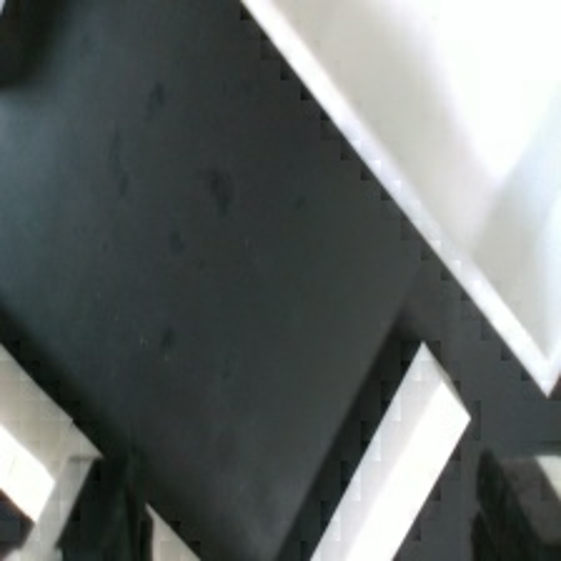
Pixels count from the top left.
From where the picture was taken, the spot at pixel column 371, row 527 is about 221 mm away.
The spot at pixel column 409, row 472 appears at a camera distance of 215 mm.
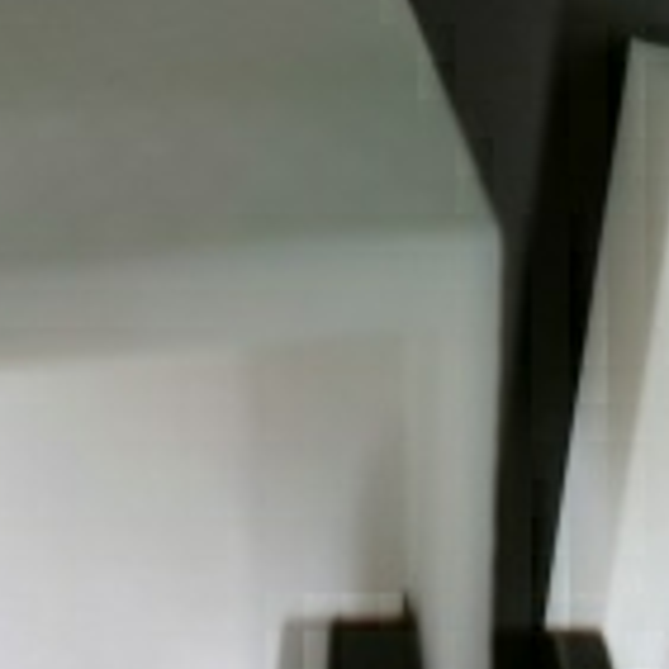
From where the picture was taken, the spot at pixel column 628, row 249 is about 170 mm away.
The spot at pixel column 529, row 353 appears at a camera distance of 191 mm.
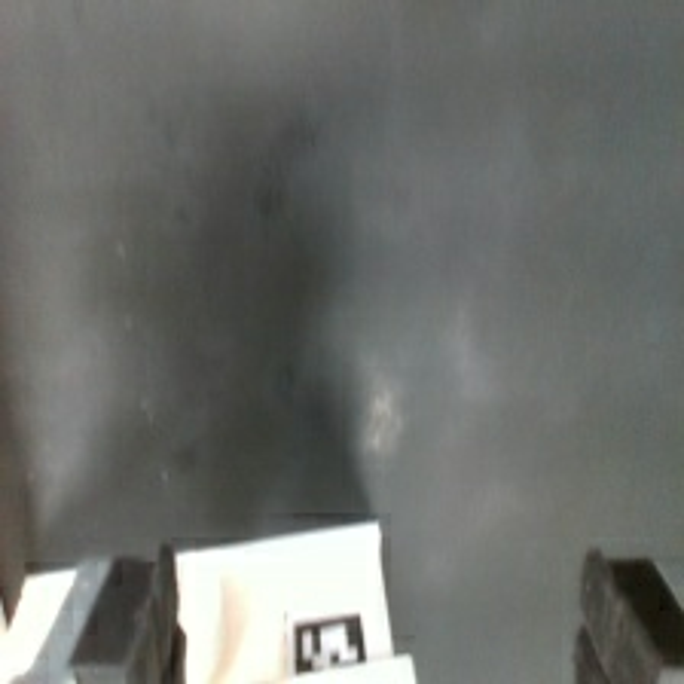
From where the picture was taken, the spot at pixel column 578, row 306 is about 150 mm away.
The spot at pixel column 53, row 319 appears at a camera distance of 131 mm.
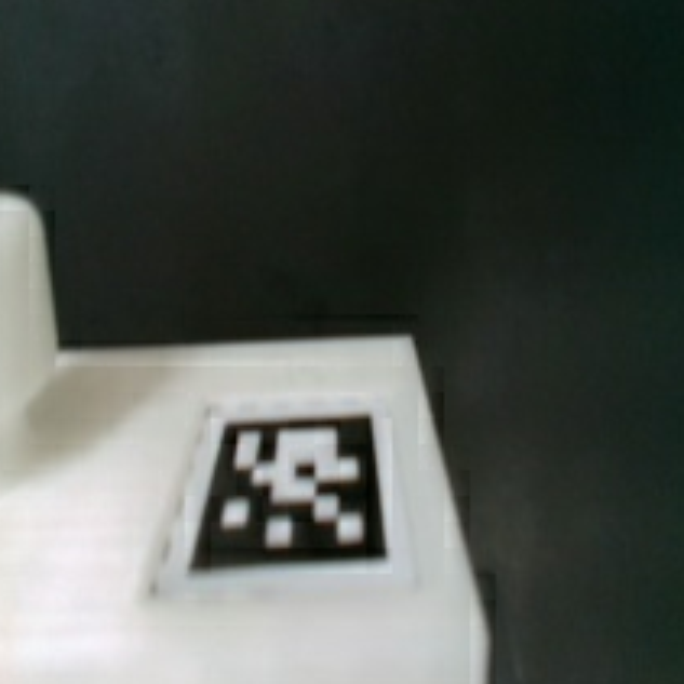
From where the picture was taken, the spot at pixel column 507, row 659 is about 123 mm away.
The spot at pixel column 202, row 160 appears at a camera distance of 100 mm.
